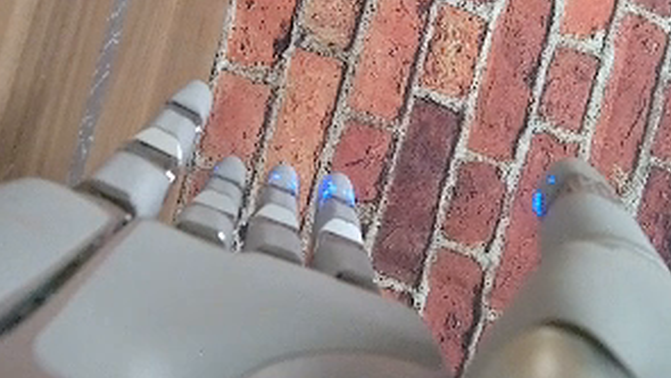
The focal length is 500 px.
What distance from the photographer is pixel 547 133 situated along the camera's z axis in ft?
1.806

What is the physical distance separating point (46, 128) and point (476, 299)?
0.453m

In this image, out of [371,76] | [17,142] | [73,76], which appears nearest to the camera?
[17,142]

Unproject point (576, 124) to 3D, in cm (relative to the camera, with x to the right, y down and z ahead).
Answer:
(26.2, -6.7, 55.3)

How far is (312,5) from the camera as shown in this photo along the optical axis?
51.7 cm

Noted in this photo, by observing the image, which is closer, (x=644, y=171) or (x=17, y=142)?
(x=17, y=142)

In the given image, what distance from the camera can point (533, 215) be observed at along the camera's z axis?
55.4cm

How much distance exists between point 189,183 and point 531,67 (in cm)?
38.1

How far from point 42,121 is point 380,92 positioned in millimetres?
369

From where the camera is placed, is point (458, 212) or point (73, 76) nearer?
point (73, 76)

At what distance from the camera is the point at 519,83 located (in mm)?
544

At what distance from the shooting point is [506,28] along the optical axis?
54.0 cm

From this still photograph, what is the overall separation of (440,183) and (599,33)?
0.236 metres

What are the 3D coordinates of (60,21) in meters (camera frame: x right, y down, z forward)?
(-0.114, -0.064, 0.201)

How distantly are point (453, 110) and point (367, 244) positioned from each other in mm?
161

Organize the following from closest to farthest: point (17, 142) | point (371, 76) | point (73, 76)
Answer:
point (17, 142) < point (73, 76) < point (371, 76)

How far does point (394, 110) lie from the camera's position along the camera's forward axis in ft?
1.744

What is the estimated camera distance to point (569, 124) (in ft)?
1.813

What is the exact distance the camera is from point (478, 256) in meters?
0.550

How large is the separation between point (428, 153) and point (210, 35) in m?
0.250

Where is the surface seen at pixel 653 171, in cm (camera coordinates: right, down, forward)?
(34.9, -2.0, 56.6)

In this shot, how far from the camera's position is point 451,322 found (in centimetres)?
55.1

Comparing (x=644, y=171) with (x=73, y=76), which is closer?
(x=73, y=76)
